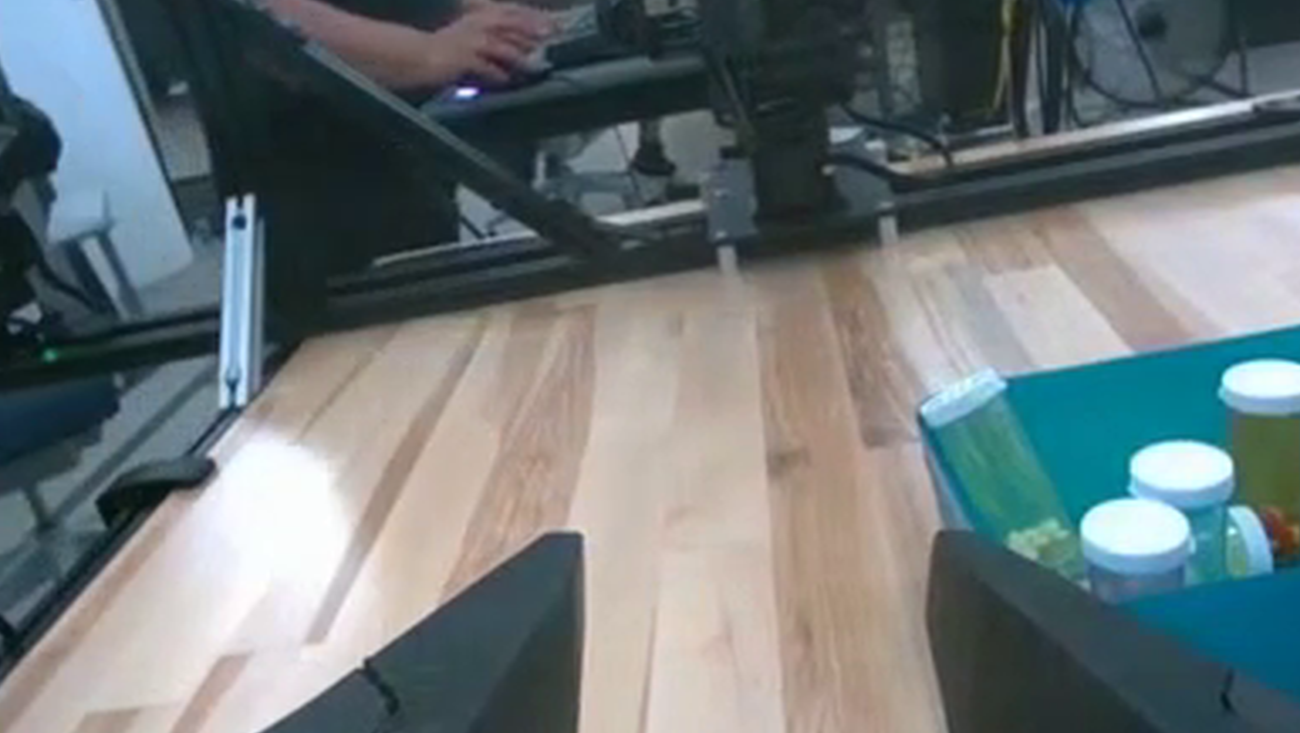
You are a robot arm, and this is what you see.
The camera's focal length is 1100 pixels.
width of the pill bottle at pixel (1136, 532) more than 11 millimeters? Yes.
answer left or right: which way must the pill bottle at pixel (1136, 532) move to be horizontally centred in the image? Left.
